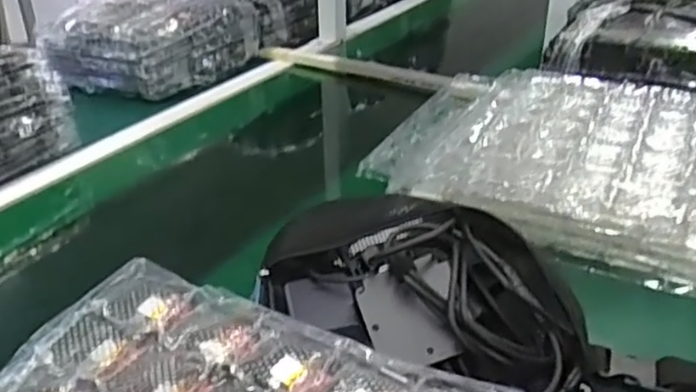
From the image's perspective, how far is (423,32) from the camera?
187.4 centimetres

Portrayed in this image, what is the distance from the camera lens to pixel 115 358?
404 millimetres

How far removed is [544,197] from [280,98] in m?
0.812

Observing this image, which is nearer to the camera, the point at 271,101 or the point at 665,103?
the point at 665,103

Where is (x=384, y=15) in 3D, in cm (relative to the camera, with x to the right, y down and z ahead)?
(8.8, -43.1, 165.0)

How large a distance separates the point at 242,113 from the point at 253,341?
871 millimetres

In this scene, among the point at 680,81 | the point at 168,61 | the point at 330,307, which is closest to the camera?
the point at 330,307

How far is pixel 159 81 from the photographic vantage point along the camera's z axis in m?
1.071

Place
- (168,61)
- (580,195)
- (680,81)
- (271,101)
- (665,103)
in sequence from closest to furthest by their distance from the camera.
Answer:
1. (580,195)
2. (665,103)
3. (680,81)
4. (168,61)
5. (271,101)

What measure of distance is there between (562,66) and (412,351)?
0.659 metres

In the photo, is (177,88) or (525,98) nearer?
(525,98)

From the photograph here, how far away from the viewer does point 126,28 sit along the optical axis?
41.36 inches

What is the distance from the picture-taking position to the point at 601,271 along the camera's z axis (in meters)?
0.664

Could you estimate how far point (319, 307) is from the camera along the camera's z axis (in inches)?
20.88

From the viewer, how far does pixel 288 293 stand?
556 mm

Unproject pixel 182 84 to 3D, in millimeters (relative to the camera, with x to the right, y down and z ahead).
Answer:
(-268, -181, 1107)

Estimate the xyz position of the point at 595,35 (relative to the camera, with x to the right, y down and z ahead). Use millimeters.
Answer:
(357, -232, 999)

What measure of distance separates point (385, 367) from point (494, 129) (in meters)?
0.401

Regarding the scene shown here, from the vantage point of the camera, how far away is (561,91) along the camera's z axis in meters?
0.838

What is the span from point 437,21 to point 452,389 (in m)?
1.636

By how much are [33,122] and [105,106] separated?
27.9 cm

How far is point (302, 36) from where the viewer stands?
4.443 ft

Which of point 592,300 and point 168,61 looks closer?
point 592,300
